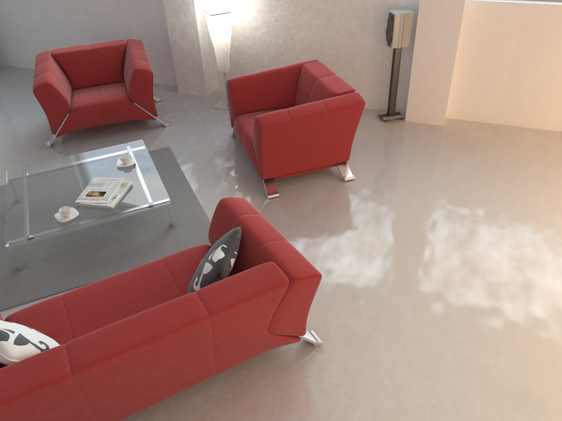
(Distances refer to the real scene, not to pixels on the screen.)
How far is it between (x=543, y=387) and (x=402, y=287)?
3.21 ft

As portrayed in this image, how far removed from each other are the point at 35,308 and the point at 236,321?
1217 millimetres

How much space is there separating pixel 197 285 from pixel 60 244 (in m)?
1.77

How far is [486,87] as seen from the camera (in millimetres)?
4925

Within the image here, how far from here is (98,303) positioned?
8.88ft

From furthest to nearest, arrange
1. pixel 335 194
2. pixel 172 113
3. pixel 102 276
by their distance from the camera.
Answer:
pixel 172 113 > pixel 335 194 > pixel 102 276

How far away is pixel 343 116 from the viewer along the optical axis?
401cm

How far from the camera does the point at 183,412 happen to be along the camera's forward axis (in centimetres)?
259

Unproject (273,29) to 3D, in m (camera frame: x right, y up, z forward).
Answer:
(-0.08, 2.00, 5.39)

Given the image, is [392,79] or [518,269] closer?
[518,269]

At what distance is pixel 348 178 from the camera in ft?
14.1

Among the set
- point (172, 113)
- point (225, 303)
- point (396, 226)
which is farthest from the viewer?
point (172, 113)

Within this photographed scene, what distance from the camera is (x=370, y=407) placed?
8.43 feet

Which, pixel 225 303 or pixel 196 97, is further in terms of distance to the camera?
pixel 196 97

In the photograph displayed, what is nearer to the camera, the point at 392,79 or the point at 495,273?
the point at 495,273

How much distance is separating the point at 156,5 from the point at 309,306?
4612 millimetres

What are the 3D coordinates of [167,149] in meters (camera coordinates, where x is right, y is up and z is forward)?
(-1.14, 0.61, 4.90)

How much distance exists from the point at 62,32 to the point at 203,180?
3653 millimetres

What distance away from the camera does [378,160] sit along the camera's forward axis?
15.1 ft

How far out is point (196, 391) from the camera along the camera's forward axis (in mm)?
2684

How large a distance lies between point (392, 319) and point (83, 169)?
2783 millimetres

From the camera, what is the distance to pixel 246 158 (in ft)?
15.5

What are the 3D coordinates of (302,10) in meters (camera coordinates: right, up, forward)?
(0.22, 2.12, 5.15)
